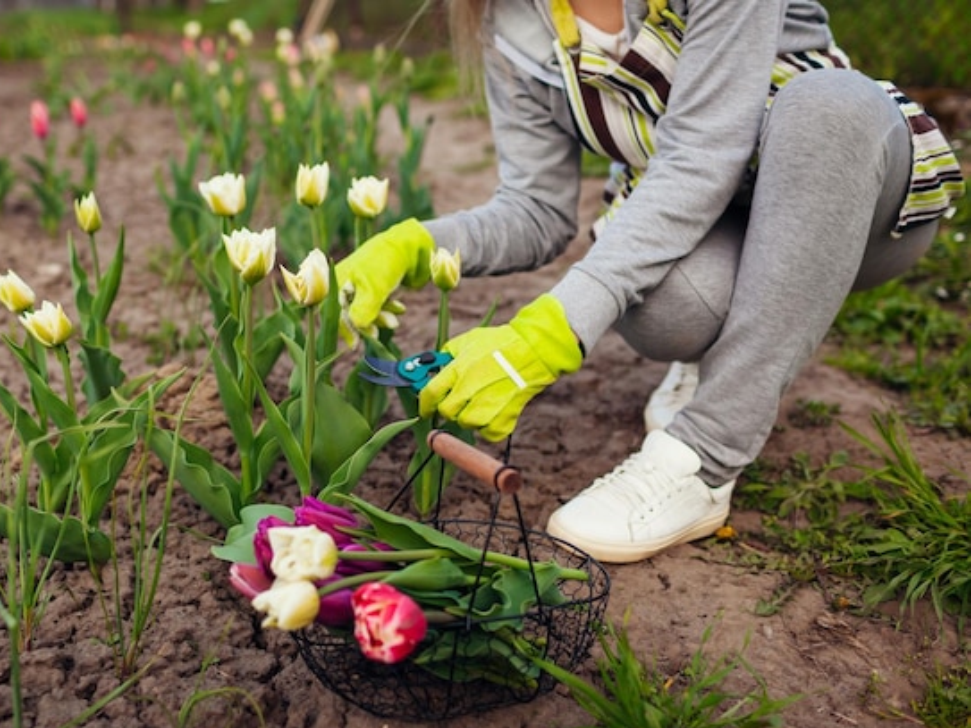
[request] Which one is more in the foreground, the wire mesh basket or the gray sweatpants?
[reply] The wire mesh basket.
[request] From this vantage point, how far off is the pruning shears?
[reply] 1.91 m.
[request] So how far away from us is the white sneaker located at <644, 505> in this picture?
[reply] 2.07 m.
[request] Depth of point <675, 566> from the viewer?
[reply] 2.10 m.
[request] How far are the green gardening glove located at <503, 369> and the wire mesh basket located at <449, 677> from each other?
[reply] 0.37 m.
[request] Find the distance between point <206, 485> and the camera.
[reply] 1.98 m.
